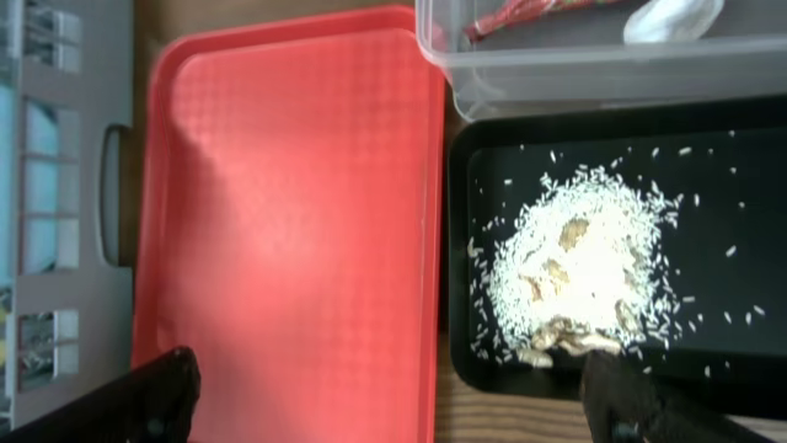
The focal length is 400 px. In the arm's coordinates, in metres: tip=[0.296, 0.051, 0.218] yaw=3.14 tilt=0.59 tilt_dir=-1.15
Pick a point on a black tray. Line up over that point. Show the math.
Black tray: pixel (739, 128)
Where the gripper would land: (466, 295)
Gap right in the image ≈ 0.182 m
Gap up in the image ≈ 0.113 m
Image right, in the arm's axes = (cos(yaw), sin(yaw)) = (cos(3.14), sin(3.14)) = (-1.000, 0.002)
Image up, in the arm's axes = (-sin(yaw), cos(yaw)) = (-0.002, -1.000)
Move = gap right × image right + gap up × image up = 0.182 × (-1.000, 0.002) + 0.113 × (-0.002, -1.000) = (-0.182, -0.113) m
Goal = tip + move = (0.296, 0.051) + (-0.182, -0.113) = (0.114, -0.062) m
Length of the move = √((-0.182)² + (-0.113)²) = 0.214 m
Already lined up (within 0.02 m)? 0.214 ≥ 0.02, so no
